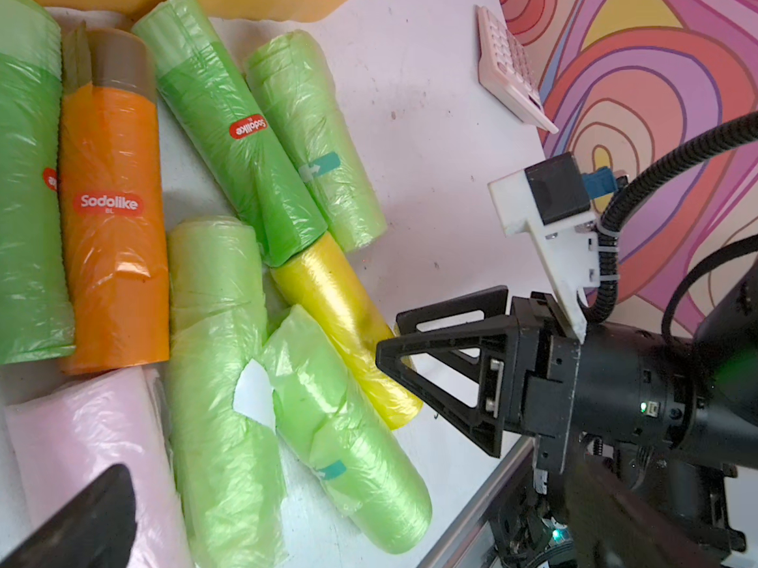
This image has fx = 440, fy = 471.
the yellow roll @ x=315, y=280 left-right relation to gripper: left
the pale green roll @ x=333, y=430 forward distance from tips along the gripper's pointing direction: 11.0 centimeters
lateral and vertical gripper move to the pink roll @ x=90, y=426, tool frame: left 9.8 centimeters and down 4.6 centimeters
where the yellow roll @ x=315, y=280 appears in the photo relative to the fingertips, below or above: above
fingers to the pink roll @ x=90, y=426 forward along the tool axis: 5.7 centimeters
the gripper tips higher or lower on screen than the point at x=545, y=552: higher
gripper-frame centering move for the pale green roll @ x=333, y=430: left 0.7 centimeters and down 10.8 centimeters
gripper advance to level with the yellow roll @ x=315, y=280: 16.3 centimeters
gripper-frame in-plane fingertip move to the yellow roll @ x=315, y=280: left 1.8 centimeters and down 5.0 centimeters
